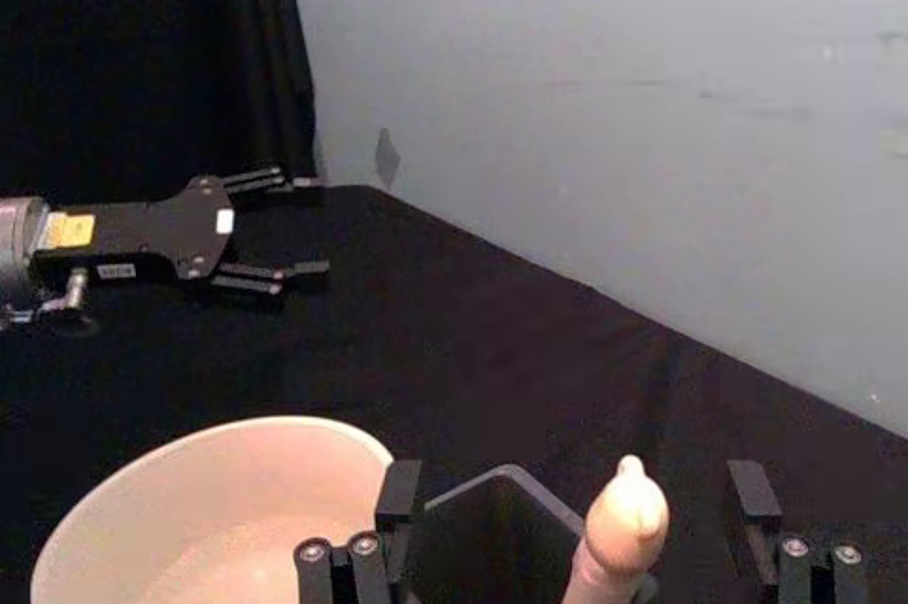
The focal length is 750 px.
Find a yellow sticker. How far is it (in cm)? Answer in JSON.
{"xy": [67, 231], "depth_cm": 39.6}
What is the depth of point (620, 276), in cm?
60.2
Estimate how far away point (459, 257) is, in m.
0.702
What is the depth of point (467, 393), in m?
0.485
